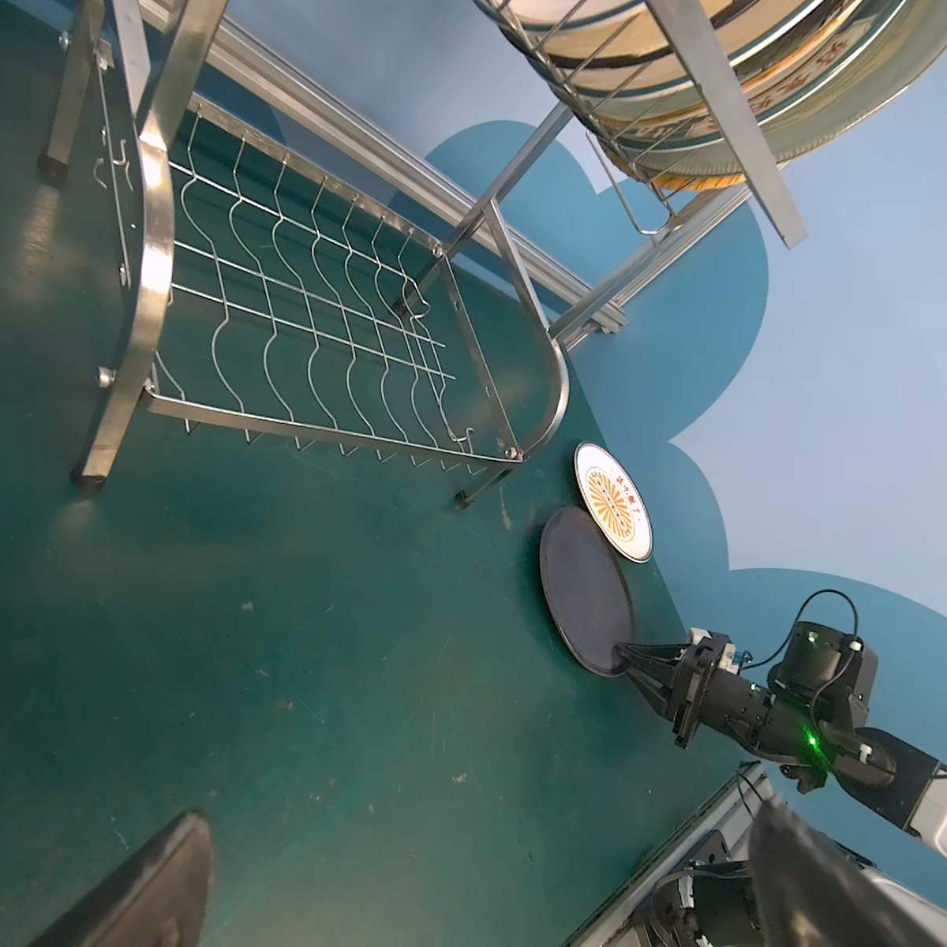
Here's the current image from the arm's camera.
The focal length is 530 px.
The left-right offset of the dish rack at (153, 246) with respect to the end effector is 12.9 cm to the left.
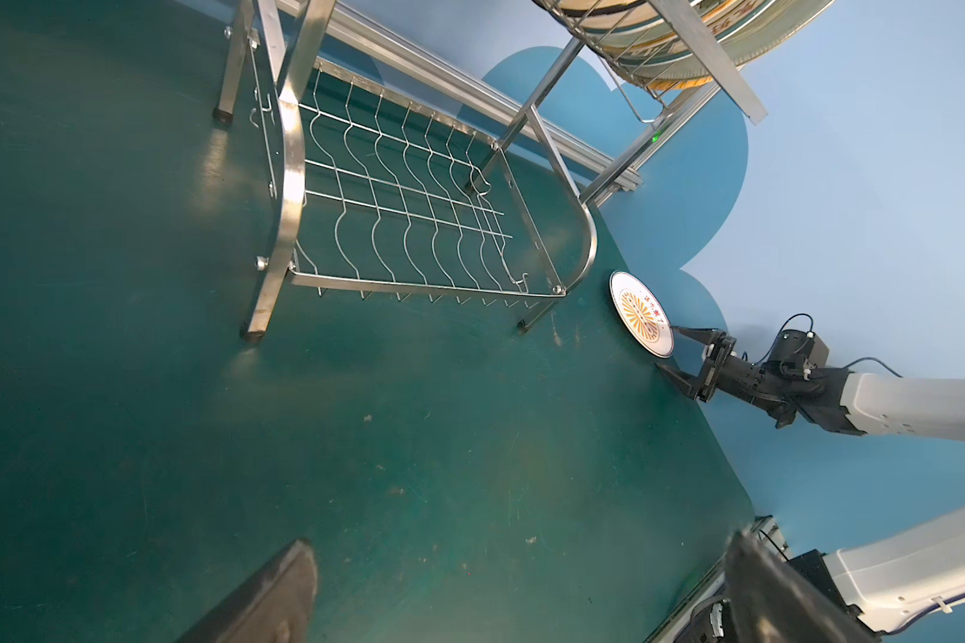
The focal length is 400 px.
The left-right offset of the steel dish rack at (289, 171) with respect to the end effector is 13.0 cm to the left.
